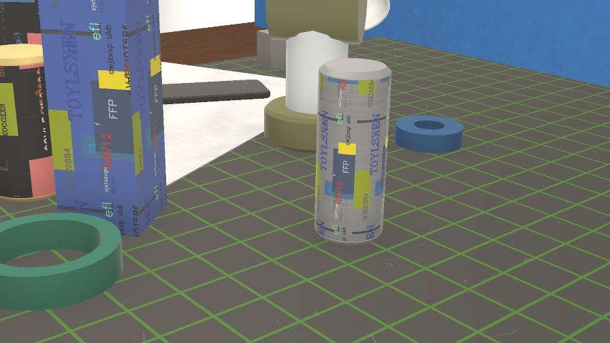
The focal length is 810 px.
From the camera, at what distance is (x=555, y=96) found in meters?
1.044

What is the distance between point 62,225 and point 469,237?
1.010 ft

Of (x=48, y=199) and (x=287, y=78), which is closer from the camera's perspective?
(x=48, y=199)

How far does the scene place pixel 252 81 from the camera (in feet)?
3.438

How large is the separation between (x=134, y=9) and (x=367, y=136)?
18.8 centimetres

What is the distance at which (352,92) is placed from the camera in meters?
0.570

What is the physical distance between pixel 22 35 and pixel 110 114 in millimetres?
321

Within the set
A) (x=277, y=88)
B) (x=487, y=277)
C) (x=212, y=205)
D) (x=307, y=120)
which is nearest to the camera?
(x=487, y=277)

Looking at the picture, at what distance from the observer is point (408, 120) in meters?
0.861

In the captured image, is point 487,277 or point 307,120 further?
point 307,120

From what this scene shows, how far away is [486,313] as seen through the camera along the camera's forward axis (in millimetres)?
524

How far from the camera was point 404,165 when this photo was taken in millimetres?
785

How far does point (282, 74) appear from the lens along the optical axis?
112.6 centimetres

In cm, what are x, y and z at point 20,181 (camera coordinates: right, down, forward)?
(-23.6, 0.8, 67.1)

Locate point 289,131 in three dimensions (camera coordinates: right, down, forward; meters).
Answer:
(-0.016, -0.040, 0.811)

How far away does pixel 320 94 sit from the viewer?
588 millimetres

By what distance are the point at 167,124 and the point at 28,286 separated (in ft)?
1.325
